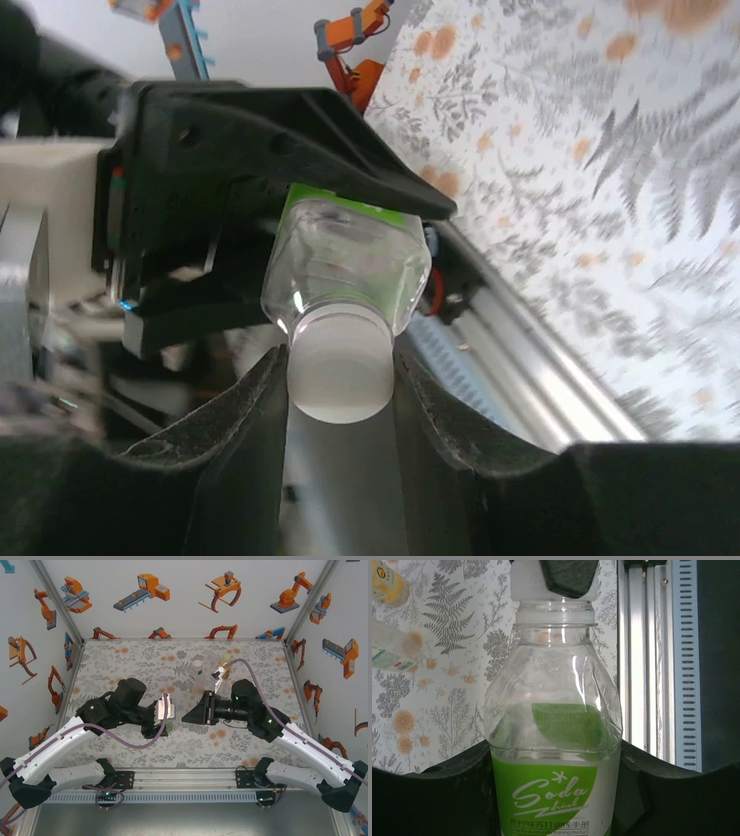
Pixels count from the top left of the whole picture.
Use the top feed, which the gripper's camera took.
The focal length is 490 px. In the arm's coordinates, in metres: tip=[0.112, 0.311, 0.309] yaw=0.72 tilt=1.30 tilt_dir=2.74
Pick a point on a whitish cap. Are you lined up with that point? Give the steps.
Whitish cap: at (338, 368)
Where the gripper would land if it went straight down: (738, 374)
Gap right in the image ≈ 0.008 m (measured parallel to the ground, though from here the point appears left of the landing spot)
Gap up in the image ≈ -0.004 m
Image right, in the arm's axes = (cos(yaw), sin(yaw)) = (cos(0.72), sin(0.72)) = (0.752, 0.659)
Image up, in the arm's axes = (-sin(yaw), cos(yaw)) = (-0.659, 0.752)
Move = gap right × image right + gap up × image up = 0.008 × (0.752, 0.659) + (-0.004) × (-0.659, 0.752) = (0.009, 0.002) m
Goal = tip + move = (0.112, 0.311) + (0.009, 0.002) = (0.121, 0.313) m
Length of the move = √(0.009² + 0.002²) = 0.009 m
Lined up (within 0.02 m)? 0.009 < 0.02, so yes
